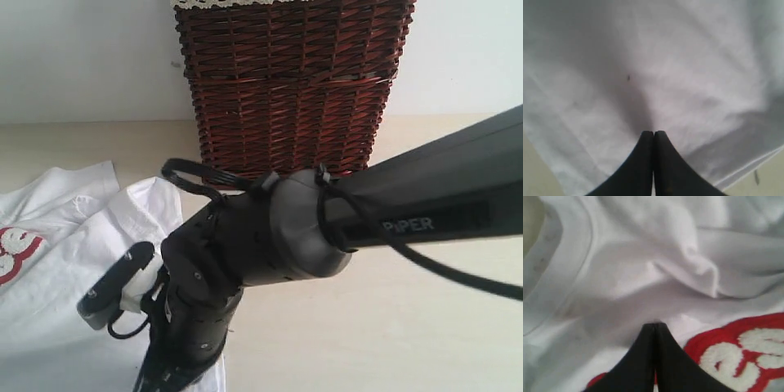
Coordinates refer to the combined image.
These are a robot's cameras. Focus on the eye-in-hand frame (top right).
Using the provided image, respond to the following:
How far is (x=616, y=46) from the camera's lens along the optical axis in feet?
0.42

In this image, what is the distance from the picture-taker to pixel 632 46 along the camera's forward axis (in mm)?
127

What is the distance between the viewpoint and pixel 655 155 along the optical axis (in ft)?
0.33

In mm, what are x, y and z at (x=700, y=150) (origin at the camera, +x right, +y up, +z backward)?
(30, -38, -128)

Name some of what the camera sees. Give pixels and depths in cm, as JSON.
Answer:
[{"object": "T-shirt", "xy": [686, 61], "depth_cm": 12.7}]

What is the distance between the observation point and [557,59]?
0.13 m

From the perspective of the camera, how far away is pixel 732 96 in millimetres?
126

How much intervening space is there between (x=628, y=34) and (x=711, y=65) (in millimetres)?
55

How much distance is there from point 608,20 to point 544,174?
0.353 feet

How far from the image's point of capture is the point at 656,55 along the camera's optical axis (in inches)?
5.01

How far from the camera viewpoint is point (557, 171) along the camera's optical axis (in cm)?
13.2

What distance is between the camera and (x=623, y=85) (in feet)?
0.42

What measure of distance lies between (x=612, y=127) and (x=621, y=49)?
0.05 metres

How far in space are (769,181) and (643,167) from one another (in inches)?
3.62

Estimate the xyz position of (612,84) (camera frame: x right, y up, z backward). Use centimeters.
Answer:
(-2.6, 0.4, -13.0)
